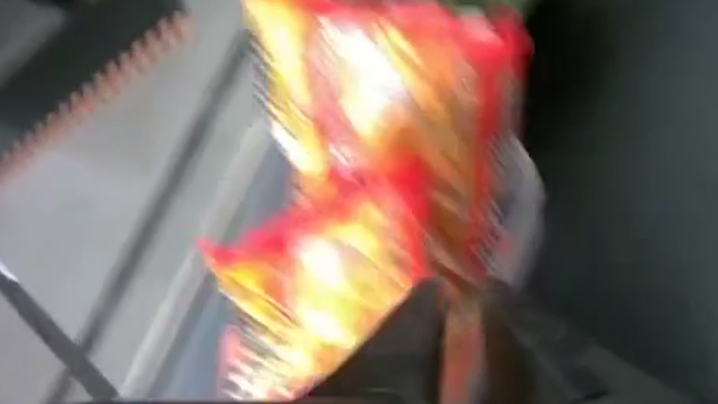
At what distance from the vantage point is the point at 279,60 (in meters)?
0.201

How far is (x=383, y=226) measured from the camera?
0.175m

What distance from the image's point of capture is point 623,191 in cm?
21.9

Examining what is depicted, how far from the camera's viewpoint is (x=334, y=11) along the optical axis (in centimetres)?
17.3

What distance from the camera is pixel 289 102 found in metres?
0.198

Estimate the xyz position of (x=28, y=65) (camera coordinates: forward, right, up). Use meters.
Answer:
(2.094, -1.277, 0.532)

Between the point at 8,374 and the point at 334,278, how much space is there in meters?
2.077

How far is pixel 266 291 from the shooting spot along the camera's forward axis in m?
0.204

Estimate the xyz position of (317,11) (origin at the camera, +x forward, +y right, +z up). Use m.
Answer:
(0.178, -0.014, 0.067)

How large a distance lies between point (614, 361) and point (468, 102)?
0.325 feet

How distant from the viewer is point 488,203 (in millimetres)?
164

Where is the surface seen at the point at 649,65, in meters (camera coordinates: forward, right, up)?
(0.225, 0.140, 0.066)

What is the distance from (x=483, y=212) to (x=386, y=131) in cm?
4.2

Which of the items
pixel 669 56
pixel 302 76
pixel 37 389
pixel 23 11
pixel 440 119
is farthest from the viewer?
pixel 23 11

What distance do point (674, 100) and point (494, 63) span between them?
0.431ft

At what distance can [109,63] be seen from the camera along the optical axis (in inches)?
71.95

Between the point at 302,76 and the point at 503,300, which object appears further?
the point at 302,76

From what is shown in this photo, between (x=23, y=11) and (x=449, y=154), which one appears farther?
(x=23, y=11)

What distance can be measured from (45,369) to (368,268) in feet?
6.299

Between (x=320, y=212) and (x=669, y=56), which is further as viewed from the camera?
(x=669, y=56)

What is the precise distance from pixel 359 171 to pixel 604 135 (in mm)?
130

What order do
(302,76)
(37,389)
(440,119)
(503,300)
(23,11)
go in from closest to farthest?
(503,300)
(440,119)
(302,76)
(37,389)
(23,11)

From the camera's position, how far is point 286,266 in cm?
20.1
